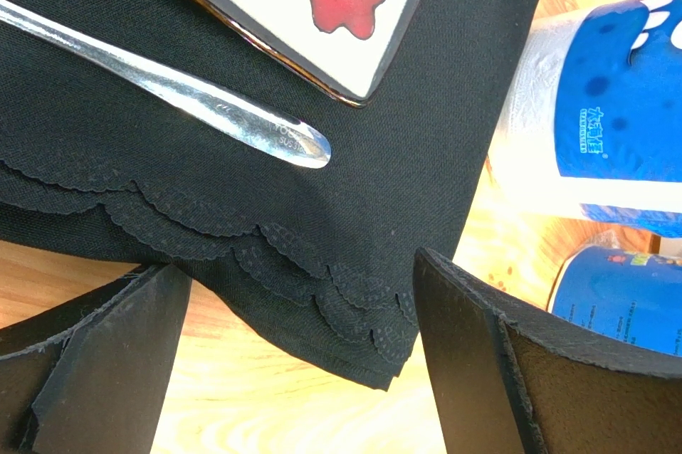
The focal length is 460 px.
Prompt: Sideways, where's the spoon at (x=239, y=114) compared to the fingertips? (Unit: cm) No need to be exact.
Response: left by 2 centimeters

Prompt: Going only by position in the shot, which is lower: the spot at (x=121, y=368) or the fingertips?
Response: the spot at (x=121, y=368)

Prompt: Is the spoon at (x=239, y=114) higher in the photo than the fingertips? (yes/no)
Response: yes

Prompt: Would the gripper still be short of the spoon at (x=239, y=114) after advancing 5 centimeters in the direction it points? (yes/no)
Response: no

